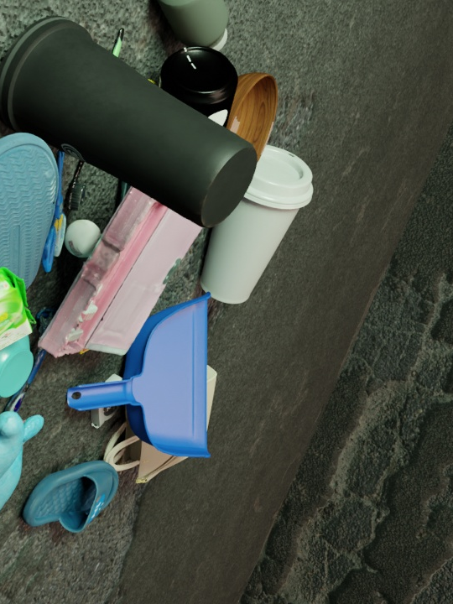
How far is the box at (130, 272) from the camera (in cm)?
86.1
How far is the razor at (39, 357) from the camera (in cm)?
87.0
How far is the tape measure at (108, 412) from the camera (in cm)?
109.1
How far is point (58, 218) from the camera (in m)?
0.76
